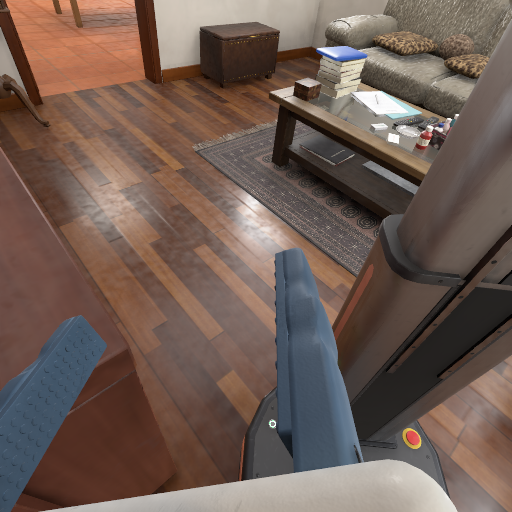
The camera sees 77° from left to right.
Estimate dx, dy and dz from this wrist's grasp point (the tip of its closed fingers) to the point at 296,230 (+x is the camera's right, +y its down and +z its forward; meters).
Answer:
(0.202, -0.142, 1.559)

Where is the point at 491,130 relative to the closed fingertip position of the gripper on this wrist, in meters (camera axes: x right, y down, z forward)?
(0.174, -0.106, 0.117)

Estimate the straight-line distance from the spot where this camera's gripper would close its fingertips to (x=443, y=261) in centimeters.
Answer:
27.7

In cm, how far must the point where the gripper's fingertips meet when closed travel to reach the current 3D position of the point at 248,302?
124.0

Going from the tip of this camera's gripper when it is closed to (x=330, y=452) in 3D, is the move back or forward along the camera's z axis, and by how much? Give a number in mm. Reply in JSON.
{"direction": "back", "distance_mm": 77}

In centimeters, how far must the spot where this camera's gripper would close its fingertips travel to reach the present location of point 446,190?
24.4

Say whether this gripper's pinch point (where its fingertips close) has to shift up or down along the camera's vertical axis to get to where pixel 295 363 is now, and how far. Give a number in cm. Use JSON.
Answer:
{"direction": "down", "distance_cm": 1.9}

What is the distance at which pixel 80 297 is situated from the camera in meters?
0.43

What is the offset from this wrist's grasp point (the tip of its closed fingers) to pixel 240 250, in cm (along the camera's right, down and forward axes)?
(-8.6, -3.4, 142.9)

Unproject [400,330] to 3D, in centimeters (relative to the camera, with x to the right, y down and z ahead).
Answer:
(19.5, 10.1, 43.5)

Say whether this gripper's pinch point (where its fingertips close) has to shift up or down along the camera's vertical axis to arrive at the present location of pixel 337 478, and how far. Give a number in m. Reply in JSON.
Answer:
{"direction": "down", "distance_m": 0.025}

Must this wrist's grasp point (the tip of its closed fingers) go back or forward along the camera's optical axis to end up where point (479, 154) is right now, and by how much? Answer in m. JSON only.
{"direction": "forward", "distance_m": 0.129}

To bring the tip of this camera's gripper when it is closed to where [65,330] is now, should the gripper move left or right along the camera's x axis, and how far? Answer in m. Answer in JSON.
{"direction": "left", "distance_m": 0.096}

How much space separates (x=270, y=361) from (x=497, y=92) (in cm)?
108.3

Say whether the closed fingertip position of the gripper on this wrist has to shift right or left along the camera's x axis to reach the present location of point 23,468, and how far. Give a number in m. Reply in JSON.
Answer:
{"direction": "left", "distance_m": 0.090}

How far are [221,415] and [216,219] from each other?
97.3 centimetres

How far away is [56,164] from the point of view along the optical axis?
1.90 meters

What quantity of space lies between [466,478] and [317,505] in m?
1.31

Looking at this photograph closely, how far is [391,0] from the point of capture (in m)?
2.74

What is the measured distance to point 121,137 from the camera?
7.170 ft
